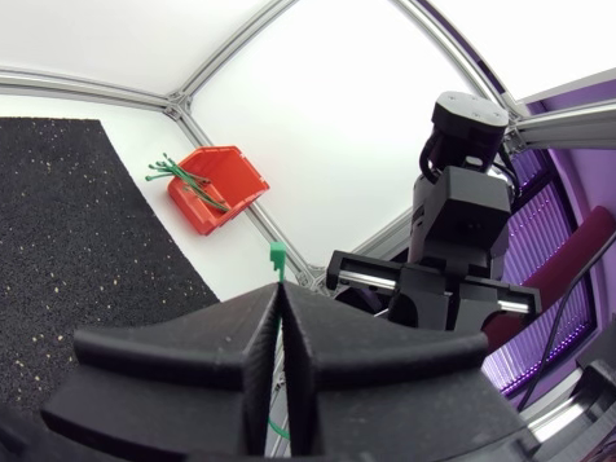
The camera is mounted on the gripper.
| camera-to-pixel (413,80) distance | 697 millimetres. |
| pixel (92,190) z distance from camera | 369 millimetres. |
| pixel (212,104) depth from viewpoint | 808 millimetres. |
